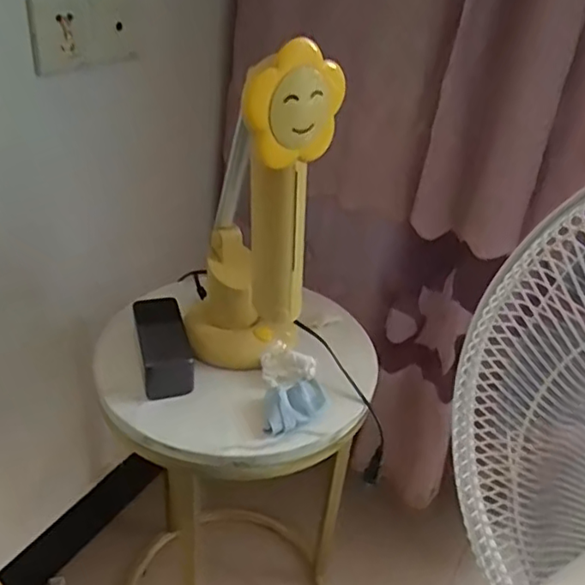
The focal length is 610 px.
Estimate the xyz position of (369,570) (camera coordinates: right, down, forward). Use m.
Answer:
(0.132, 0.478, 1.049)

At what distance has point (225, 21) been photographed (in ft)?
2.929

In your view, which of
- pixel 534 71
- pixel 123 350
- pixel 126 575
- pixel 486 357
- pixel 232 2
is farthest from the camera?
pixel 126 575

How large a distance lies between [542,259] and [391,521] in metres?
0.768

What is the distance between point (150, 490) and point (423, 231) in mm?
662

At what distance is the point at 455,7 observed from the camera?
0.832 m

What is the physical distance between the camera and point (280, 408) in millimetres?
641

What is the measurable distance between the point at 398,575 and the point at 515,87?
2.621 feet

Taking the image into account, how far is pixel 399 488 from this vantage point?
1.037 metres

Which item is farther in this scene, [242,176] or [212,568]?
[212,568]

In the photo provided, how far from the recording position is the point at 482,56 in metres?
0.815

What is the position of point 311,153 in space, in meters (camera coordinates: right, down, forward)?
(0.019, -0.133, 0.586)

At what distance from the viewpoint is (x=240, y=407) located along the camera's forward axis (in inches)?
26.16

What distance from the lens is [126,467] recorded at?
107.1cm

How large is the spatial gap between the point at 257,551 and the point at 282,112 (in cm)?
79.1

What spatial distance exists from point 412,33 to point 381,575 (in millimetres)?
866

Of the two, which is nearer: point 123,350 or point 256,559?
point 123,350

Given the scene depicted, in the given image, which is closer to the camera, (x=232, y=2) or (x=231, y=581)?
(x=232, y=2)

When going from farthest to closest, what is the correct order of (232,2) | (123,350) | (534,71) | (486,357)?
(232,2), (534,71), (123,350), (486,357)

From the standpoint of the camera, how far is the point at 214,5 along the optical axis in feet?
2.802

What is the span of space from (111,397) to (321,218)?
0.487 m

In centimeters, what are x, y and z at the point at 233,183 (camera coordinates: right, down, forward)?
(-6.3, -11.6, 65.1)

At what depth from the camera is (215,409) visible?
0.660m
